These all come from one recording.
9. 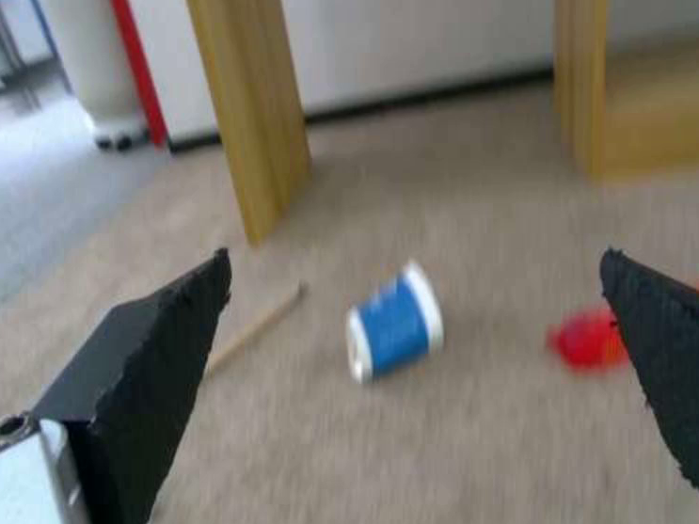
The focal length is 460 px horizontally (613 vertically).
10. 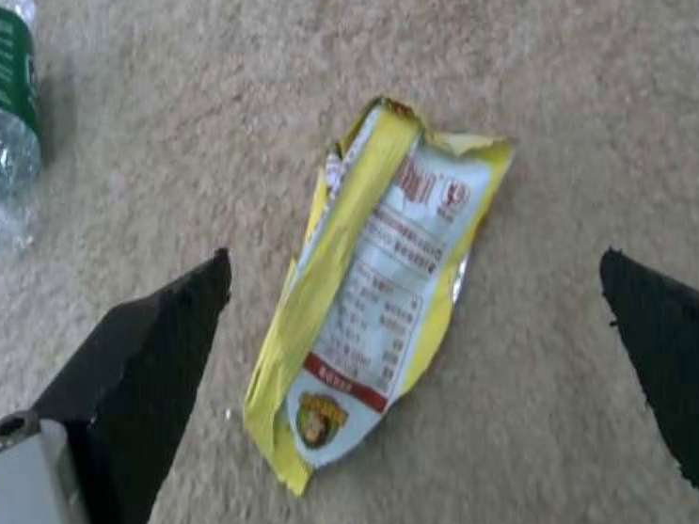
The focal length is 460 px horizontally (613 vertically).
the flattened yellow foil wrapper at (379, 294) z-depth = 15 cm.
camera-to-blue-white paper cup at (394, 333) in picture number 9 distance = 57 cm.
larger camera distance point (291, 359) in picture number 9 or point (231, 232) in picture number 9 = Point (231, 232) in picture number 9.
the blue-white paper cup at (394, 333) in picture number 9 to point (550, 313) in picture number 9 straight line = 21 cm.
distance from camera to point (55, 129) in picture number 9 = 283 cm.
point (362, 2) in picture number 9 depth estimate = 137 cm.
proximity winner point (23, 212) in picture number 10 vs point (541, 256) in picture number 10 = Point (541, 256) in picture number 10.
